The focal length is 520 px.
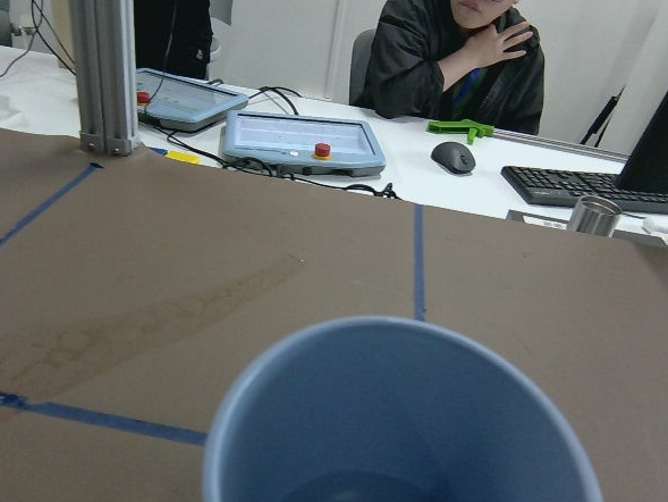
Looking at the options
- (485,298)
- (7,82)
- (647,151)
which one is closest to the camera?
(485,298)

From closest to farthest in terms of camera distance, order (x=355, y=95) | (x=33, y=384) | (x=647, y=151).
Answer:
(x=33, y=384) → (x=647, y=151) → (x=355, y=95)

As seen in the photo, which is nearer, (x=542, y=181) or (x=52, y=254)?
(x=52, y=254)

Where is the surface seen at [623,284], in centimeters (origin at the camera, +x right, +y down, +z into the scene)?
(31.9, 3.7, 58.4)

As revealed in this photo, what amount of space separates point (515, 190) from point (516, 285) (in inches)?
20.08

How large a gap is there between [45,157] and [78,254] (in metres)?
0.221

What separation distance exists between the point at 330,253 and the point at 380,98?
31.71 inches

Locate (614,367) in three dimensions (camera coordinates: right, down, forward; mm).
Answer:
(245, 102, 463)

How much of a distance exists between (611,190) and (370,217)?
0.649m

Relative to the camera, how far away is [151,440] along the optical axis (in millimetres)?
335

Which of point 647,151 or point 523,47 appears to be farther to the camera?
point 523,47

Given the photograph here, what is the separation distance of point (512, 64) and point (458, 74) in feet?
0.494

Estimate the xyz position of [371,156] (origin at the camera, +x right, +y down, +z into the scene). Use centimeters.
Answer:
(6.9, -17.6, 97.4)

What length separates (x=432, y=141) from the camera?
3.834ft

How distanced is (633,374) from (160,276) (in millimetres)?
427

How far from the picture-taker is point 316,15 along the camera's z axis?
231.3 cm

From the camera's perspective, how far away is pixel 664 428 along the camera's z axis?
41.1 cm

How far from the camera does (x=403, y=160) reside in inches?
41.60

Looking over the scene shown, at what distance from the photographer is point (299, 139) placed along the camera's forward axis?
99.4cm

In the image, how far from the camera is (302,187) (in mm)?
665

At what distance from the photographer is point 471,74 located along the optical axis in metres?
1.305

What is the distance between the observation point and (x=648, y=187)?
72.3cm

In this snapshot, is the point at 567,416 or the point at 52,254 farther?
the point at 52,254
